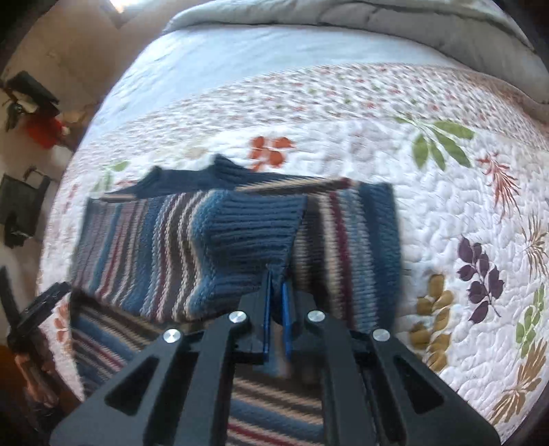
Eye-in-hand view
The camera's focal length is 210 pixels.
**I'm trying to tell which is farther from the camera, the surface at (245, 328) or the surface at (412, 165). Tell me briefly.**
The surface at (412, 165) is further.

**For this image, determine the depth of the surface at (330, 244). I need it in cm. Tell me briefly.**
The camera is 17.3 centimetres from the surface at (330, 244).

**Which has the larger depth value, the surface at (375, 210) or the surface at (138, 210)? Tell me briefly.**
The surface at (138, 210) is the more distant one.

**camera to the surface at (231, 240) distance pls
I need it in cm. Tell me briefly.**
16.1 centimetres or so.

